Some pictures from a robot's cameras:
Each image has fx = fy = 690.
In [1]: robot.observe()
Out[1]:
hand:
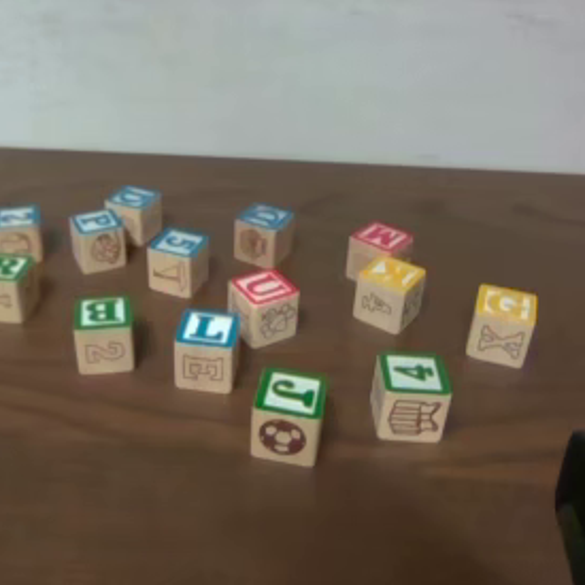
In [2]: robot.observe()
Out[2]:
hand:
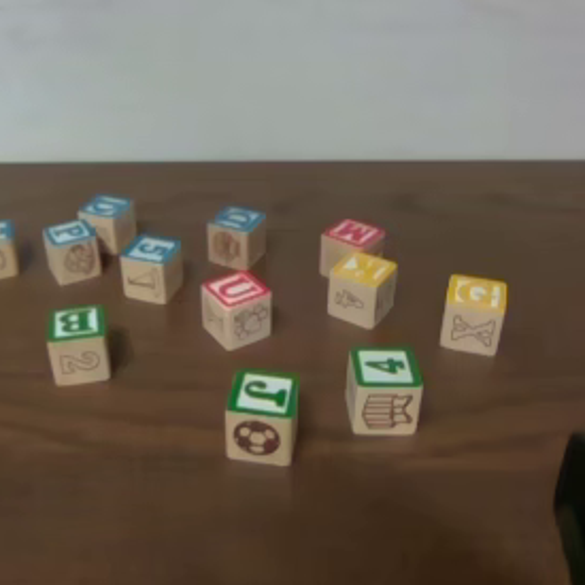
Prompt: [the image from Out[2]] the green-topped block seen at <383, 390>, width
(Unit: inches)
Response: About 1.3 inches.

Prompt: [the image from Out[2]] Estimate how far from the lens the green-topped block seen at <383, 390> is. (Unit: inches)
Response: The green-topped block seen at <383, 390> sits about 12.5 inches away.

